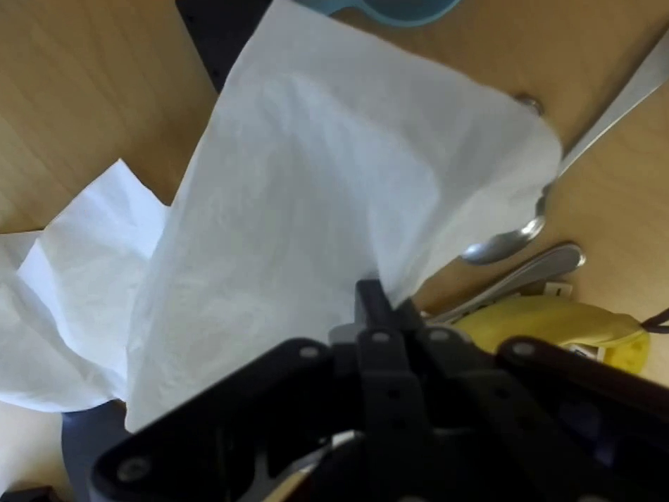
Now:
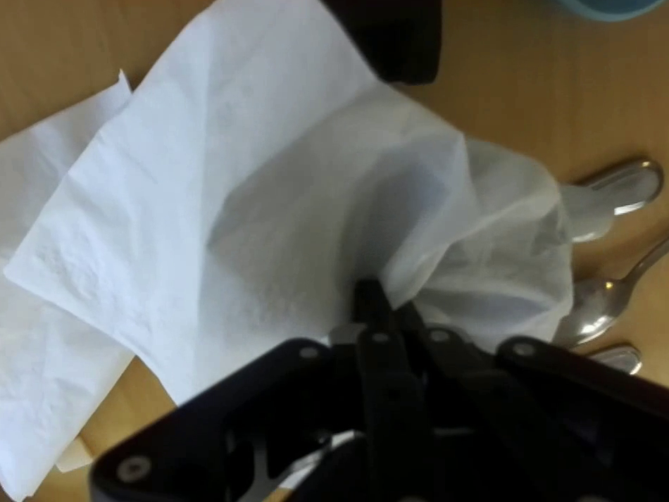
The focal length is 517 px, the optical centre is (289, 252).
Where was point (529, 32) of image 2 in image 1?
[391, 32]
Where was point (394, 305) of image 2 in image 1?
on the gripper
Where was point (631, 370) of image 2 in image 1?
[577, 260]
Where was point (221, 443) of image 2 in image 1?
on the gripper
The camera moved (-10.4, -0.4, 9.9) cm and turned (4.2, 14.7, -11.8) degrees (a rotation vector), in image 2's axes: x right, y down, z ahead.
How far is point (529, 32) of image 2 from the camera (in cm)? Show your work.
Same point in image 1: (391, 32)
Lens distortion: small
Without the rotation = (391, 32) rotated by (-4.2, -14.7, 11.8) degrees = (294, 91)
Shift in x = 294 - 529 = -235 px
Pixels from centre = 294 - 289 = 5 px
Depth = (focal length · move right - pixels from centre · move ahead) / shift = (517 · (-10.4) - 5 · 9.9) / (-235) = (-5376.8 - 49.5) / (-235) = -5426.3 / (-235) = 23.1 cm
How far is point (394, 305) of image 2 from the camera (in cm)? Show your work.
Same point in image 1: it moves with the camera, so can't triangulate
Estimated depth ≈ 15.2 cm
